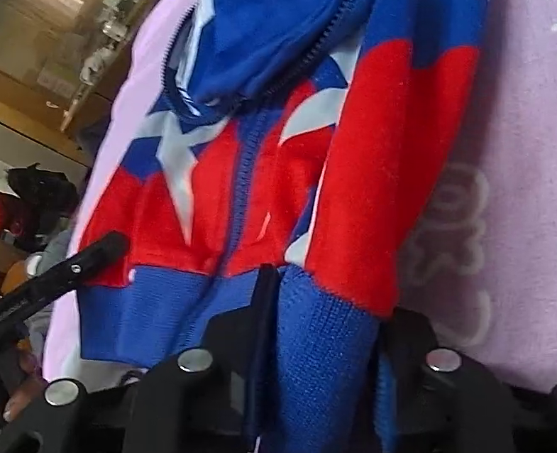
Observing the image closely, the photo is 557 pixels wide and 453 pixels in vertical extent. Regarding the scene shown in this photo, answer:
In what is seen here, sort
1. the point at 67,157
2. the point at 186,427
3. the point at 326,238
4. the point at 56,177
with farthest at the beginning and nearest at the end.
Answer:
the point at 67,157
the point at 56,177
the point at 326,238
the point at 186,427

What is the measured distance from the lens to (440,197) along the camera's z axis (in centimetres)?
12.7

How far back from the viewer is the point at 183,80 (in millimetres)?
295

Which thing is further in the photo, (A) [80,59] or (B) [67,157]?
(B) [67,157]

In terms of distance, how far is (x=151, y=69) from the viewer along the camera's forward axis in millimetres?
521

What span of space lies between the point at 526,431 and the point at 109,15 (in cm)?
216.8

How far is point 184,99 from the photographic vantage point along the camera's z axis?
28.9cm

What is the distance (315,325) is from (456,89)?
7.8 cm

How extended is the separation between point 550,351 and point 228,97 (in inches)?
7.58

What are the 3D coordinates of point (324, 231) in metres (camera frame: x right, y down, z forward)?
(0.011, 0.001, 0.101)

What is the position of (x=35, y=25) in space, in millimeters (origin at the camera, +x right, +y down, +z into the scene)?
(-1208, -917, 1714)

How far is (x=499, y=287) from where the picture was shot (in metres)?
0.103

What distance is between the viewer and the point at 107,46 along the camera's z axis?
154.0 centimetres

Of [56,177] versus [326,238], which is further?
[56,177]

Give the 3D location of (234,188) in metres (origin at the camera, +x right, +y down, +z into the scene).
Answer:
(-0.022, -0.019, 0.218)

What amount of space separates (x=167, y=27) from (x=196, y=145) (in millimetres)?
382

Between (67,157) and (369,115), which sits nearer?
(369,115)

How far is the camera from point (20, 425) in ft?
0.210

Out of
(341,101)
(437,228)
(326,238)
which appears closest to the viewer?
(326,238)

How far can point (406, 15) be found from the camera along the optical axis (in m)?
0.119

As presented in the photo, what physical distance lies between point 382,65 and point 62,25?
7.417 ft

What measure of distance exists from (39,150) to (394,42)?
4998mm

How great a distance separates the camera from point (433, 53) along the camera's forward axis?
0.398 feet
